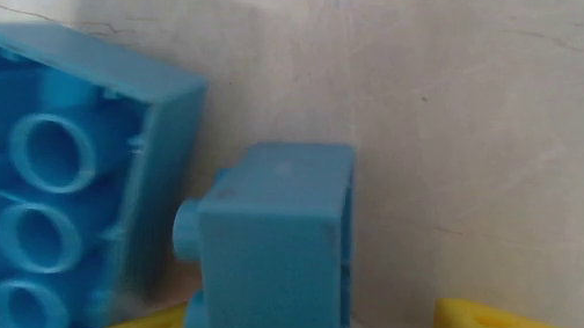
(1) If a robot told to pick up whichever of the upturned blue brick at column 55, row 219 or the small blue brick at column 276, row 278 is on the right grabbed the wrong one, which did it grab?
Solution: The upturned blue brick.
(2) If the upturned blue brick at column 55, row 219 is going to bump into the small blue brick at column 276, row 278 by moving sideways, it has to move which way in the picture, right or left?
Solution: Right.
